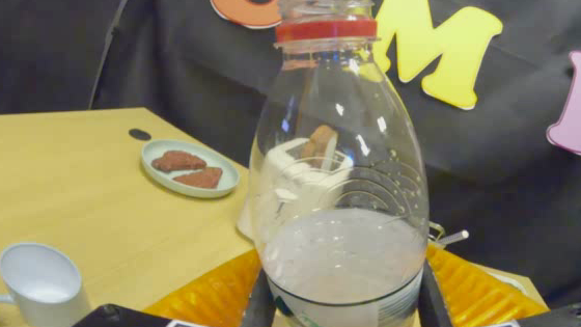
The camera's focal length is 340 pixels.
distance from the surface at [52, 108] to the surface at [120, 192]?
Answer: About 67.7 cm.
From the camera, how far is the surface at [52, 108]?
Answer: About 92.1 cm.
The surface at [399, 27] — depth?
Answer: About 73.3 cm.
Give the depth of the surface at [120, 192] relative to the camera.
Answer: About 54.3 cm.
Am I right that the surface at [109, 316] is closer to the camera than the surface at [58, 85], or not? Write 1 for yes and 0 for no.
Answer: 1
What's the length of the vector from the surface at [58, 85] to the surface at [141, 15]?
Answer: About 38.7 cm.
Which is closest to the camera between the surface at [306, 291] and the surface at [141, 15]?
Answer: The surface at [306, 291].
